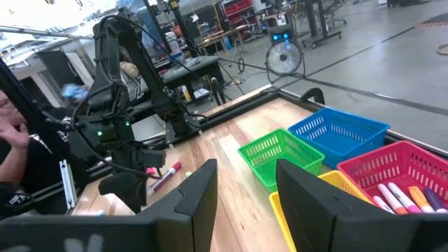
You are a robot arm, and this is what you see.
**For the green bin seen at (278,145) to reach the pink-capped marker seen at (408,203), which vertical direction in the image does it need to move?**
down

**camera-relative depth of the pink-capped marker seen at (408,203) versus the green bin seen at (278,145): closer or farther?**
closer

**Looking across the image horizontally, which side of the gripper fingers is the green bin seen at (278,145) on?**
right

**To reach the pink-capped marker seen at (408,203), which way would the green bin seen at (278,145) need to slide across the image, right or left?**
right

